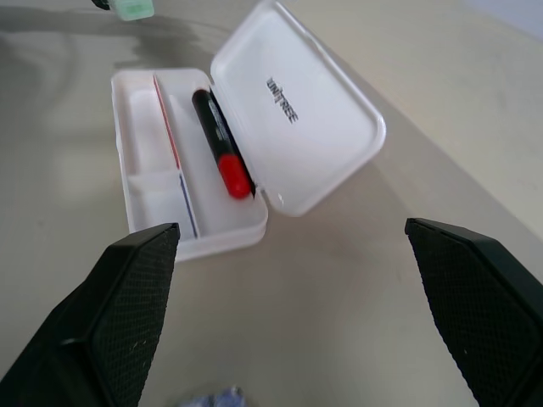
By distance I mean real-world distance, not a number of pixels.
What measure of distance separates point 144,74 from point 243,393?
281 mm

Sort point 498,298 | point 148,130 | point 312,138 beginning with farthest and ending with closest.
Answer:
1. point 148,130
2. point 312,138
3. point 498,298

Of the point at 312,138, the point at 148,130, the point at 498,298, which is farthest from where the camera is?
the point at 148,130

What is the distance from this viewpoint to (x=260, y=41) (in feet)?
0.912

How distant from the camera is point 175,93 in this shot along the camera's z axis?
0.324 metres

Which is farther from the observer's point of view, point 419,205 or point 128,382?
point 419,205

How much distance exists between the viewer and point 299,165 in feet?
0.716

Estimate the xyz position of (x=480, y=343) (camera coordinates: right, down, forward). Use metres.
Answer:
(0.043, 0.029, 0.067)

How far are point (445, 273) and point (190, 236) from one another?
17.4 cm

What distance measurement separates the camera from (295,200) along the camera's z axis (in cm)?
21.3

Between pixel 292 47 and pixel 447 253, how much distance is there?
0.697 feet

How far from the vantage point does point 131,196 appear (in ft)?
0.785

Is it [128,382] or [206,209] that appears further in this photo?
[206,209]

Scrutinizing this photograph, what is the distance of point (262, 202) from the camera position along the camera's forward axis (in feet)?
0.780

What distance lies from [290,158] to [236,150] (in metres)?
0.057

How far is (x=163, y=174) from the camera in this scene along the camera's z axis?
249 millimetres

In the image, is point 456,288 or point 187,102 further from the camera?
point 187,102

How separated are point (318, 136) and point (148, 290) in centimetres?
16.1

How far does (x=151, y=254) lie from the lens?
8.0 centimetres

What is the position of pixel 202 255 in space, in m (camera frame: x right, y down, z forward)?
(-0.041, 0.034, 0.213)

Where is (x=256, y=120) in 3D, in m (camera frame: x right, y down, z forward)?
(-0.008, -0.064, 0.260)

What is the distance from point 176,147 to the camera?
0.283 meters

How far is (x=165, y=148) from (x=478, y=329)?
0.850 feet
